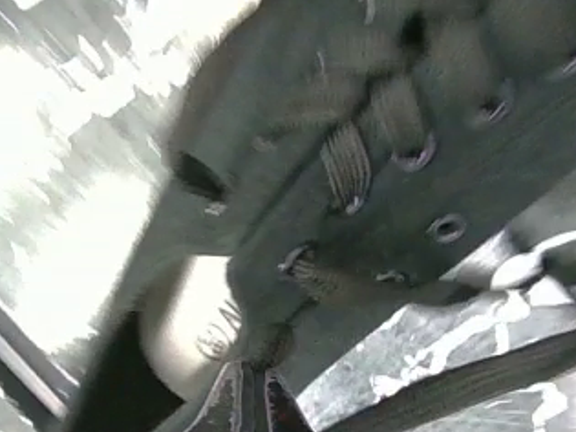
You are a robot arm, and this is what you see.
lens-to-spot at pixel (125,337) distance = 19.0 cm
z offset the spot at pixel (154,242) from the spot at pixel (556,138) = 2.6 cm
camera depth of the spot at pixel (4,290) = 29.9 cm
farthest of the spot at pixel (238,249) and the spot at pixel (218,423) = The spot at pixel (238,249)
depth at the spot at pixel (470,167) = 14.6 cm
